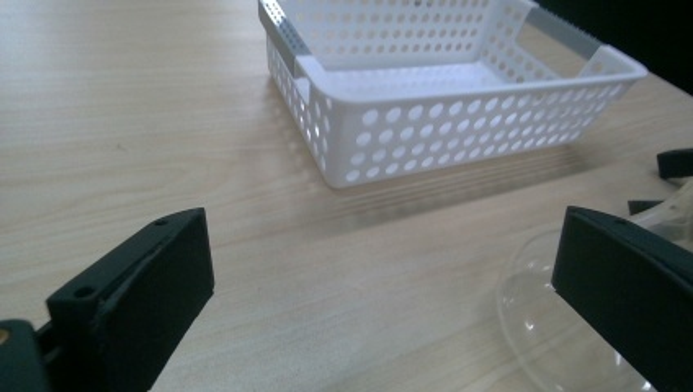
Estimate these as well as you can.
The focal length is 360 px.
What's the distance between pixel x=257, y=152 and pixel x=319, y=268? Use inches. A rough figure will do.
4
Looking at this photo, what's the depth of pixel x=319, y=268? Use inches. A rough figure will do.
8
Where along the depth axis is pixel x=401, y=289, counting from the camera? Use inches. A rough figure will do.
7
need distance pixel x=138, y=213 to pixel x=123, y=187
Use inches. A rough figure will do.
1
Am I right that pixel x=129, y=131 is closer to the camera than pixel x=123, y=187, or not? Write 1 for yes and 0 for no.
0
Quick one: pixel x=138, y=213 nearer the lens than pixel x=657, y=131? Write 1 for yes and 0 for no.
1
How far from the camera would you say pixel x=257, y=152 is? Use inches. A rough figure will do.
10
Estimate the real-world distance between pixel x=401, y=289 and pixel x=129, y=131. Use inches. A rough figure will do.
8
